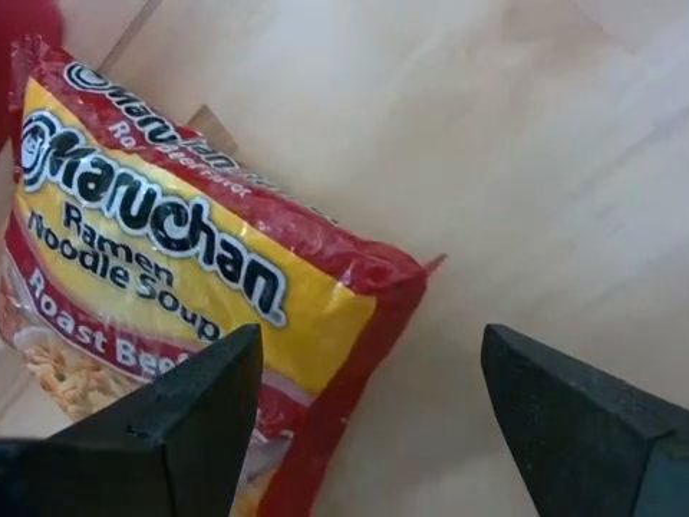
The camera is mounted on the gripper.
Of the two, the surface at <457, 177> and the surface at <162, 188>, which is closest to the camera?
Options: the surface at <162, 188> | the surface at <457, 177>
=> the surface at <162, 188>
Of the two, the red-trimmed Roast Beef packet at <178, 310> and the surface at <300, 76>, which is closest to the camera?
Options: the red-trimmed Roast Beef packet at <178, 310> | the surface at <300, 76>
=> the red-trimmed Roast Beef packet at <178, 310>
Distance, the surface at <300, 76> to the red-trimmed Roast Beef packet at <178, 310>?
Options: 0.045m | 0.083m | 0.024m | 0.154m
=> 0.083m
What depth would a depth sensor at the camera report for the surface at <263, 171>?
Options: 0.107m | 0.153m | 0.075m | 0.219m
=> 0.153m
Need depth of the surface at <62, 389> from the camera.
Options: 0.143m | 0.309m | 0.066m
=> 0.143m
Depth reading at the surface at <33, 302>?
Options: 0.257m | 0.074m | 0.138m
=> 0.138m
